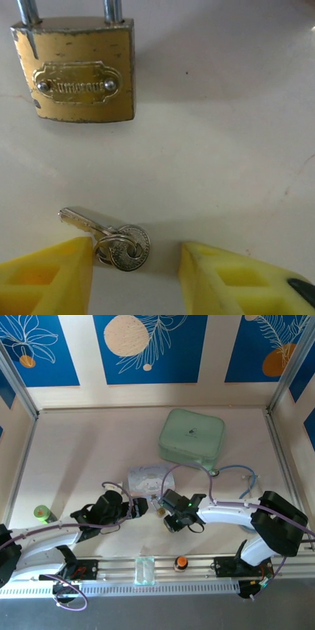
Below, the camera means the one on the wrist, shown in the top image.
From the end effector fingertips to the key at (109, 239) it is 1.2cm.
